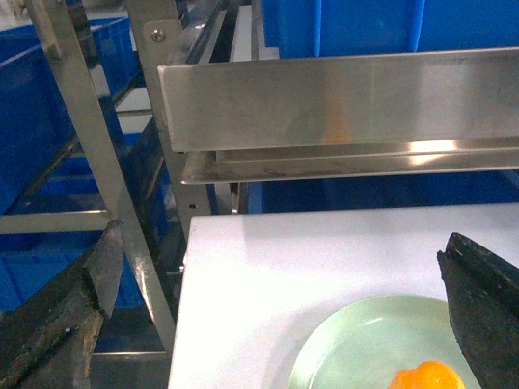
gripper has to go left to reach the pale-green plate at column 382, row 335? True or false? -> false
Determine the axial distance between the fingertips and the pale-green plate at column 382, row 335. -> 10.4 cm
